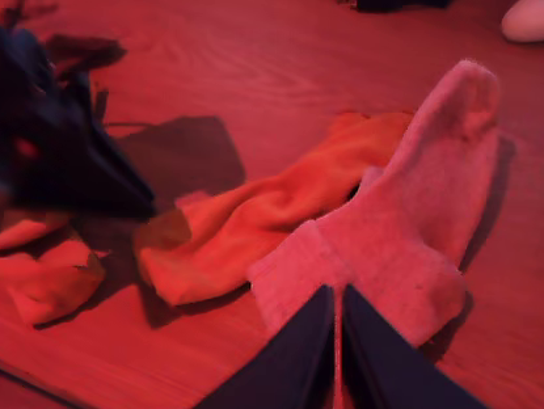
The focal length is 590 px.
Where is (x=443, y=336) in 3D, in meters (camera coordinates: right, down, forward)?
(0.101, 0.078, 0.345)

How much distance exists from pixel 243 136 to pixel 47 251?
15.7 cm

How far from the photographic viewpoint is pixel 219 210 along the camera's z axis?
396mm

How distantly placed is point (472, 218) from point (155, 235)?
0.20 meters

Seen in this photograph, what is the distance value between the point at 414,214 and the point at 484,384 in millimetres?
102

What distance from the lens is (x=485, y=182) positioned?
36.3 centimetres

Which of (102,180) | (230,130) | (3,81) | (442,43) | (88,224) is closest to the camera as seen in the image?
(3,81)

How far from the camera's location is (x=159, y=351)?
35.4 centimetres

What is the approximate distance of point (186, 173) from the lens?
1.436 feet

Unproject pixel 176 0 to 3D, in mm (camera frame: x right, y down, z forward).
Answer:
(-91, -196, 574)

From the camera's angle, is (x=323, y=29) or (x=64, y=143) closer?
(x=64, y=143)

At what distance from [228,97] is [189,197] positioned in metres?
0.10

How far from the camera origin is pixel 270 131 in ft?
1.50

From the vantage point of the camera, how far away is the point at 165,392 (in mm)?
340

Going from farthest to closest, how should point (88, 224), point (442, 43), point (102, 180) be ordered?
point (442, 43) > point (88, 224) > point (102, 180)

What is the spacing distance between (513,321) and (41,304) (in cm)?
27.6

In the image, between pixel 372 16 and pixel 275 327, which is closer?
pixel 275 327

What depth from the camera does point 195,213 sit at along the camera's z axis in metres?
0.39

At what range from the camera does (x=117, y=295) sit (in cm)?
37.9

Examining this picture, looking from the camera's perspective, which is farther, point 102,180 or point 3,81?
point 102,180

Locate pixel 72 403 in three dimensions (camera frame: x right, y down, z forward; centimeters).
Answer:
(-10.9, 10.9, 34.5)

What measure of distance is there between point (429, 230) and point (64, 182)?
0.20 m

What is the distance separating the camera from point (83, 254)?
38.9 cm
